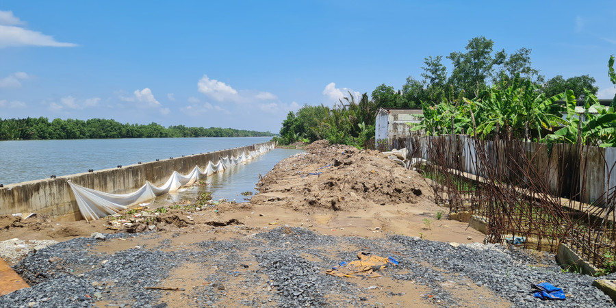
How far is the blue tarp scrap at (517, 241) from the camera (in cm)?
672.7
